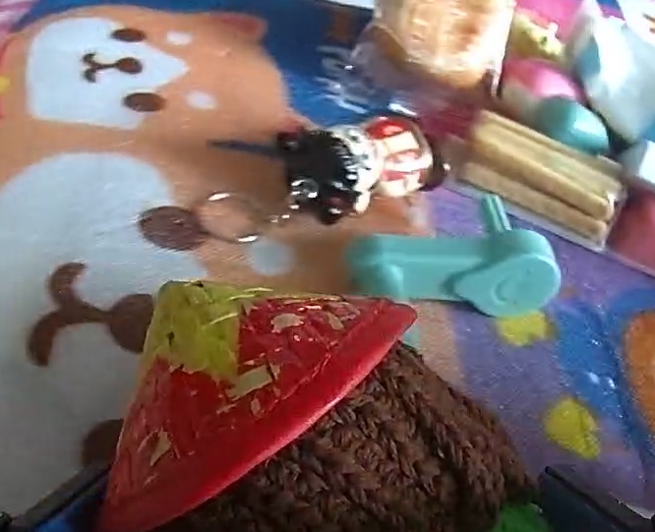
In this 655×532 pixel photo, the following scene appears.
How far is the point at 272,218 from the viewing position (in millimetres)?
248

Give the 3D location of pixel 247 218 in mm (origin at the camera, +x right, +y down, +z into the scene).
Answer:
(-27, -16, 244)

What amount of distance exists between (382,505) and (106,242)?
13.8cm

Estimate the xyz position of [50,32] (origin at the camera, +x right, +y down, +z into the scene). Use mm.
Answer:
(-132, -113, 323)

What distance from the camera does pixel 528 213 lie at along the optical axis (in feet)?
0.966

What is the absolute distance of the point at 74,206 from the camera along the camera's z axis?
227 mm

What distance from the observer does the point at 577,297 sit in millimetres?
261

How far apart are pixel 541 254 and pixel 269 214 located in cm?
9.1

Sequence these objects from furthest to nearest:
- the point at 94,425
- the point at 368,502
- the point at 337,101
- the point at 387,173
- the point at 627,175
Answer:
the point at 337,101 > the point at 627,175 > the point at 387,173 > the point at 94,425 > the point at 368,502

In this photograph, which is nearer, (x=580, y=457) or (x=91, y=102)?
(x=580, y=457)

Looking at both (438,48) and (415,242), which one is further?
(438,48)

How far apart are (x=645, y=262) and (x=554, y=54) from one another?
0.371ft

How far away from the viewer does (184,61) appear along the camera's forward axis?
1.040ft

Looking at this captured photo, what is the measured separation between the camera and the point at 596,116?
0.311 meters

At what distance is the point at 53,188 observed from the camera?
0.760 ft

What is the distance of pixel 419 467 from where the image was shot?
116 mm

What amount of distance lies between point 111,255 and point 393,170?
10.4 cm

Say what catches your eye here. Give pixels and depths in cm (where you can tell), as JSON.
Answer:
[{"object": "metal ring", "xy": [233, 217]}, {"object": "teal plastic toy scooter", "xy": [458, 268], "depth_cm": 22.7}, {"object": "red conical straw hat", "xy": [246, 399], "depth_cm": 10.4}]
